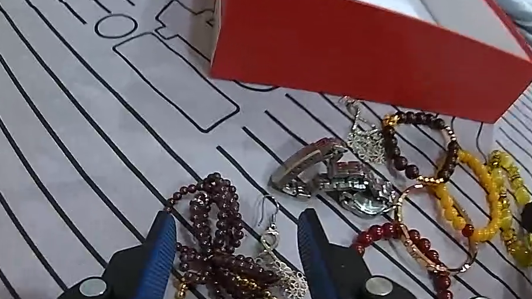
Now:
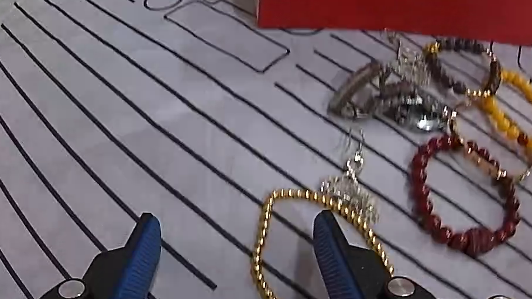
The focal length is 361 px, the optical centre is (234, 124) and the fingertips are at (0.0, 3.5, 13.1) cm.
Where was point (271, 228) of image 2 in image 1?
out of view
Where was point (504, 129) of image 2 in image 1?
[451, 218]
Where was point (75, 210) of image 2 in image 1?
out of view
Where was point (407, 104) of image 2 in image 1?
[354, 188]
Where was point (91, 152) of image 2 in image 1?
[15, 195]
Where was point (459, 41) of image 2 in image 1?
[420, 115]
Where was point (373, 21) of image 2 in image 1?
[333, 84]
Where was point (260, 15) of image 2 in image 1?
[215, 62]
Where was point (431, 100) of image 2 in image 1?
[380, 183]
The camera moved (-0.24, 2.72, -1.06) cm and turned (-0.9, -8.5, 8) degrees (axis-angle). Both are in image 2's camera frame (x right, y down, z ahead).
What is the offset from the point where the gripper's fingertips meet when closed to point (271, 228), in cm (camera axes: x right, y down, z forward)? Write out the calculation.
Match in image 1: out of view, so can't triangulate
Estimated depth ≈ 13.5 cm
Right of the camera = (x - centre x) · depth / focal length = (271 - 234) · 13.5 / 361 = 1.4 cm
Down from the camera = (y - centre y) · depth / focal length = (228 - 124) · 13.5 / 361 = 3.9 cm
Offset = (right, down, depth) - fingertips = (1.4, 3.9, 13.5) - (0.0, 3.5, 13.1) = (1.4, 0.4, 0.4) cm
Between the fingers? yes
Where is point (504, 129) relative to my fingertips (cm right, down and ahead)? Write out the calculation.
Match in image 1: (451, 218)
Lens distortion: too large to triangulate
Estimated depth ≈ 15.6 cm
Right of the camera ≈ 14.7 cm
Down from the camera ≈ 0.3 cm
Offset = (right, down, depth) - fingertips = (14.7, 0.3, 15.6) - (0.0, 3.5, 13.1) = (14.7, -3.2, 2.5) cm
Between the fingers? no
